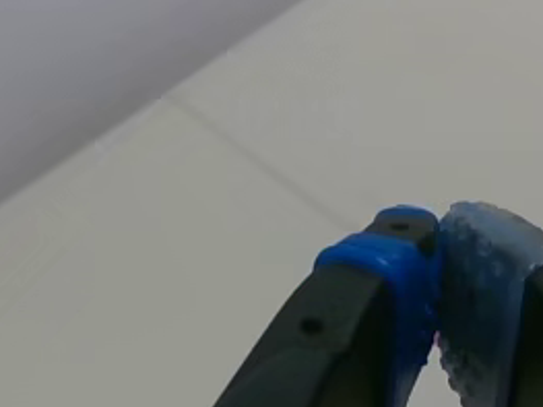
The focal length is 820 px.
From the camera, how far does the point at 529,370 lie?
98mm

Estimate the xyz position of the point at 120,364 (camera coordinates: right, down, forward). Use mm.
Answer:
(-74, 81, 415)

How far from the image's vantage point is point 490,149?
1.422 feet

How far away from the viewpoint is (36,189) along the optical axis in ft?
1.79

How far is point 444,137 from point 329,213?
0.262 feet

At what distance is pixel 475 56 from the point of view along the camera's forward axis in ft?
1.62

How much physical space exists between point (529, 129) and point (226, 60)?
9.26 inches

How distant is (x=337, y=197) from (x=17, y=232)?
206 mm

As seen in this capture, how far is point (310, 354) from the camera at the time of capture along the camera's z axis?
0.287 ft

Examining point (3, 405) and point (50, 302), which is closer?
point (3, 405)

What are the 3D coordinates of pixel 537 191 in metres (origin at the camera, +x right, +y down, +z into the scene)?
(0.135, -0.006, 0.401)

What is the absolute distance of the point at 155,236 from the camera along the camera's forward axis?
47.5 centimetres

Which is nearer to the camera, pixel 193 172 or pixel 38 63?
pixel 193 172

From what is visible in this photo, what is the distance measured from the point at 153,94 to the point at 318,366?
0.59 m

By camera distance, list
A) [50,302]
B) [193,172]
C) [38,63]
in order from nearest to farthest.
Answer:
[50,302] < [193,172] < [38,63]

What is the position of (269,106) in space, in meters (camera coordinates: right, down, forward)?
(0.000, -0.062, 0.528)

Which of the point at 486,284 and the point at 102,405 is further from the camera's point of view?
the point at 102,405

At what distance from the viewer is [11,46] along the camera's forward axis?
58.3cm

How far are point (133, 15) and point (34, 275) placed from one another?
0.761 ft

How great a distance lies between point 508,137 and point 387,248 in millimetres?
345

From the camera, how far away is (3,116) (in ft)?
1.97

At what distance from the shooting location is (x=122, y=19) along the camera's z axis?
24.41 inches

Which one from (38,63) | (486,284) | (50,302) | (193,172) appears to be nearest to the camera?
(486,284)
